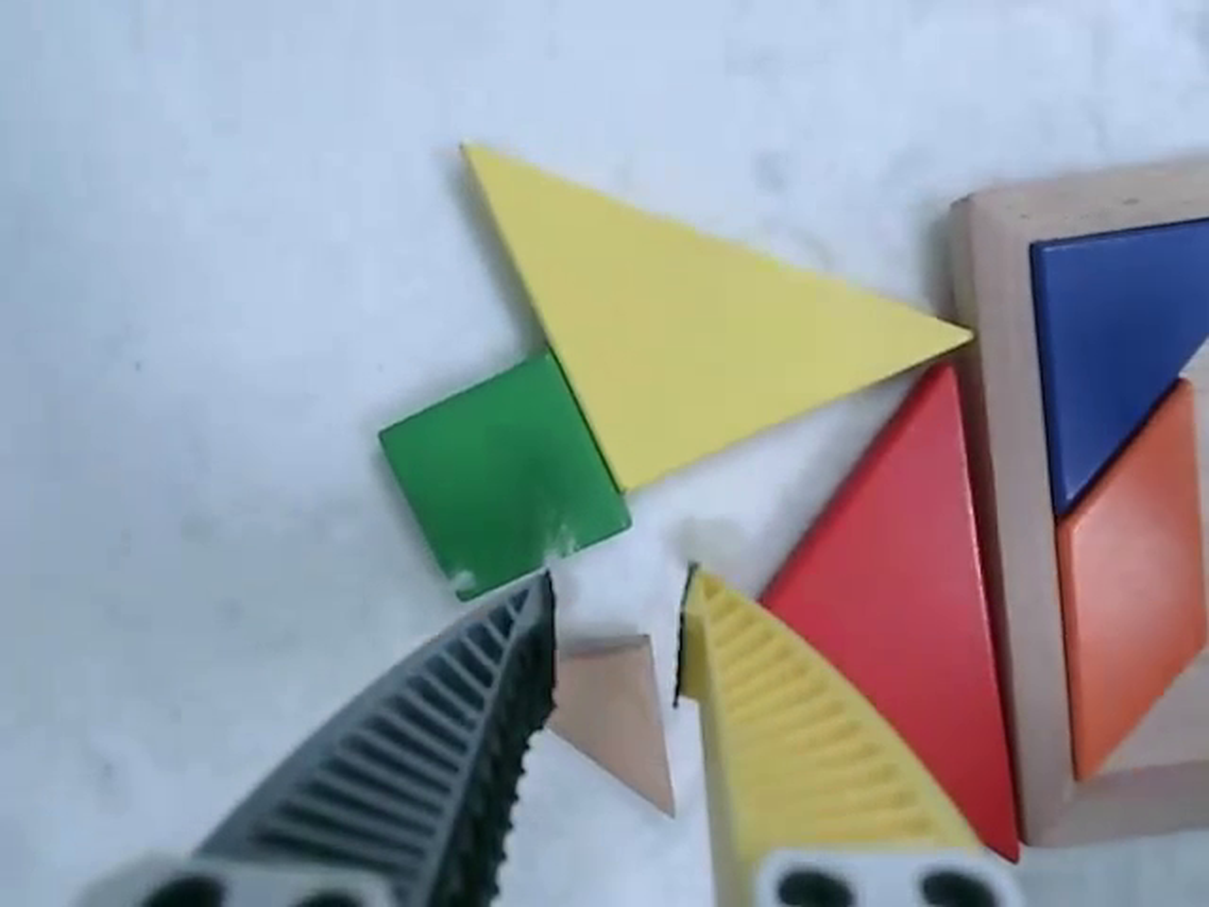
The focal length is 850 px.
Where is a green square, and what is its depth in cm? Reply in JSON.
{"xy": [501, 473], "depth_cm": 15.7}
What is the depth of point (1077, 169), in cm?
15.8
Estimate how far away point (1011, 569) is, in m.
0.159
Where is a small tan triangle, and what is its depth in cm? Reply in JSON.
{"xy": [614, 718], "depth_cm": 16.6}
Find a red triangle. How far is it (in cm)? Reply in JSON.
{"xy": [907, 586], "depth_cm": 15.6}
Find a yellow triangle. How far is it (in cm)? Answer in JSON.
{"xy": [701, 333], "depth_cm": 15.5}
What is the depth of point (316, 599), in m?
0.168
